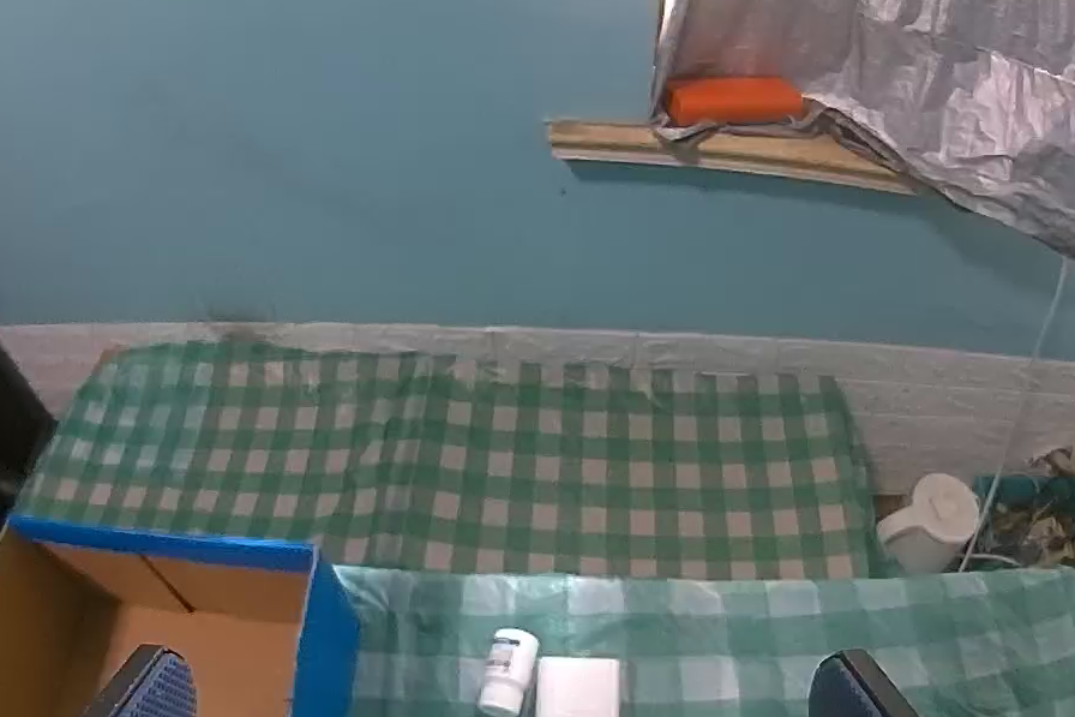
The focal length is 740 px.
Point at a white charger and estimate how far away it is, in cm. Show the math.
Location: (576, 707)
Endpoints: (536, 700), (620, 704)
Size in pixels = √((620 − 536)² + (704 − 700)²) = 84 px
Physical size ≈ 4.8 cm
Depth = focal length × physical size / size in pixels = 740 × 4.8 / 84 = 42.3 cm
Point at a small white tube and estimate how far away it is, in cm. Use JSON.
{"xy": [509, 664], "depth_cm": 41.6}
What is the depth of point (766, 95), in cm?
69.4
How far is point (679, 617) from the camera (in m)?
0.451
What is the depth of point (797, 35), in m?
0.660
